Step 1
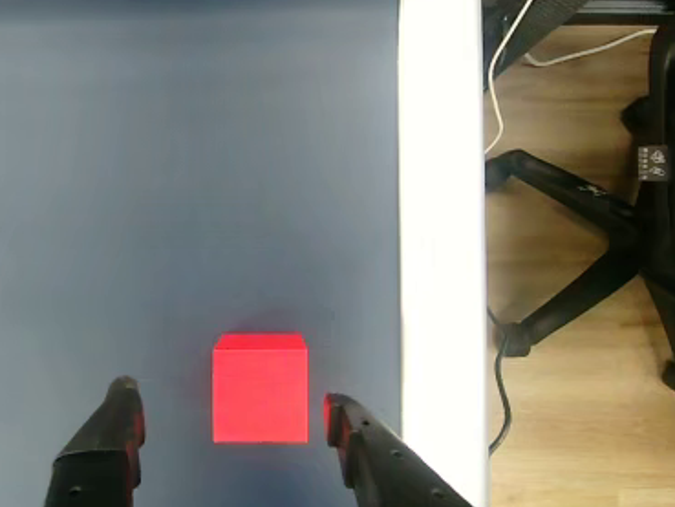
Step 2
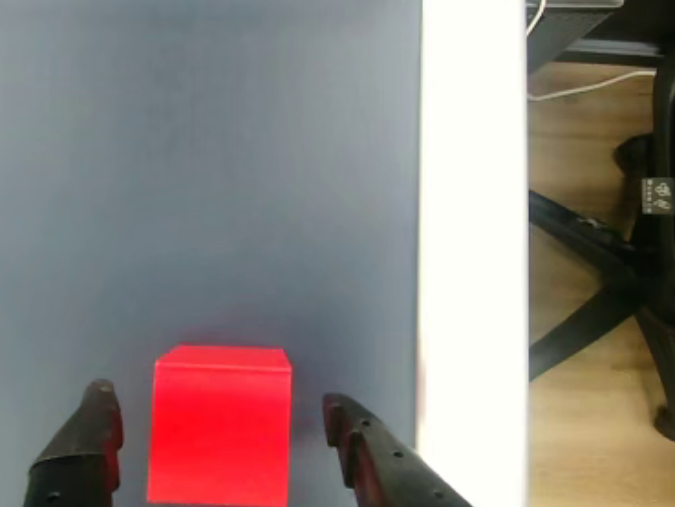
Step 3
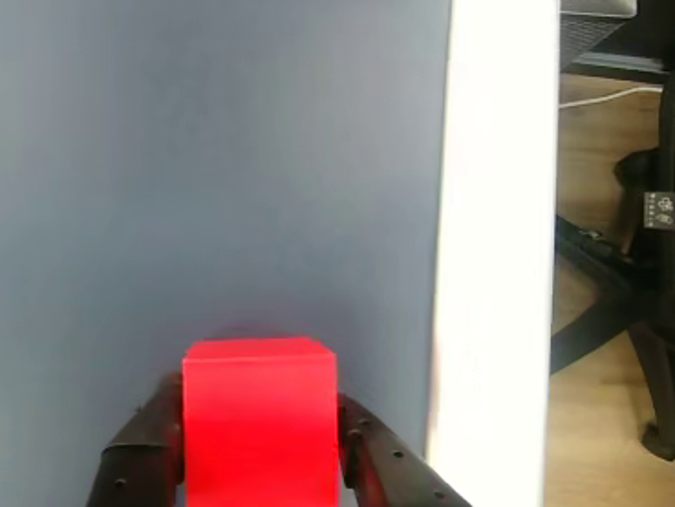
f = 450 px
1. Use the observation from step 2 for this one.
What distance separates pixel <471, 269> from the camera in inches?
7.4
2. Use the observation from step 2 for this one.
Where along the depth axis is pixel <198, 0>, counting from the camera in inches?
6.8
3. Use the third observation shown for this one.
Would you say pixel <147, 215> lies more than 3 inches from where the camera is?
Yes.
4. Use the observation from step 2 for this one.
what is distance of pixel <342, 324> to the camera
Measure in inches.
6.9
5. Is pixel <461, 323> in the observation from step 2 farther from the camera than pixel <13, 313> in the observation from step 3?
Yes.
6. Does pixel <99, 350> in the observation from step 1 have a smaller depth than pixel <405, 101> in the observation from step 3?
No.
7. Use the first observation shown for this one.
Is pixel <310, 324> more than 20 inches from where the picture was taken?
No.
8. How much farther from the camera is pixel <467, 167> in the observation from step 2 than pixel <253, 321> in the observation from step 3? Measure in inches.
1.4
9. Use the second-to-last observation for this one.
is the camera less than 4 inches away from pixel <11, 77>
No.
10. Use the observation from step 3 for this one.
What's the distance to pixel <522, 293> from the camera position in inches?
7.1
